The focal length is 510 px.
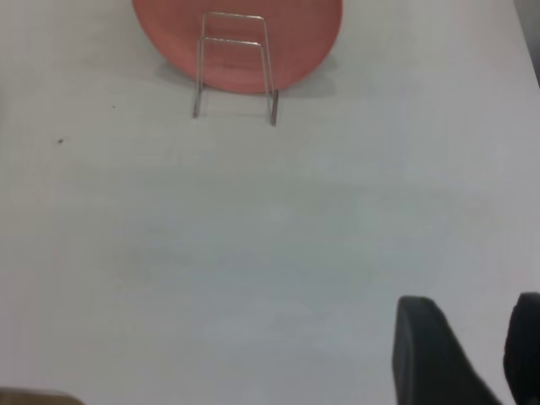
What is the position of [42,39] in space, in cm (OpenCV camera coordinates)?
(-26.1, -19.7, 60.8)

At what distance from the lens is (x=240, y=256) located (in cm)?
47.0

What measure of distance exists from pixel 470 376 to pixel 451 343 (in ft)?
0.036

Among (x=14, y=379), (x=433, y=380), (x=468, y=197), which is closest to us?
(x=433, y=380)

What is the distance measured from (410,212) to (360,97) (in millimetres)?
152

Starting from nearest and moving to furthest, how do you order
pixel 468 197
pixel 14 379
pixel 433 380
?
1. pixel 433 380
2. pixel 14 379
3. pixel 468 197

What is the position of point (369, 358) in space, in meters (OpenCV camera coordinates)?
(0.086, 0.125, 0.425)

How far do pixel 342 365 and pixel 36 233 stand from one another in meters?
0.297

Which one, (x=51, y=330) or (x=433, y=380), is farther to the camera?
(x=51, y=330)

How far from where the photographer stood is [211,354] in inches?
16.62

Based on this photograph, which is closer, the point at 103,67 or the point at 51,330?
the point at 51,330

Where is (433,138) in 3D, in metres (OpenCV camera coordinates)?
(0.178, -0.072, 0.547)

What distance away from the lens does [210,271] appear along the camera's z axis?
1.511 feet

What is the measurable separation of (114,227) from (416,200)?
29.2cm

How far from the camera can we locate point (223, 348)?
42.5 cm

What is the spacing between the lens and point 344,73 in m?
0.593

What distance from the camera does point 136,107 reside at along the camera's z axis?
558mm

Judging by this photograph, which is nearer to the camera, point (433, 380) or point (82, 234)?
point (433, 380)

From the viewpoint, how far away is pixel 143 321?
0.435 metres

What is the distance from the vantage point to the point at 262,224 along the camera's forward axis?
48.7 centimetres

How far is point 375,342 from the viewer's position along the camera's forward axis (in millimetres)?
432

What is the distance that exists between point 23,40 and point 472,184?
527 mm

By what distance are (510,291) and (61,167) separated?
0.439 meters
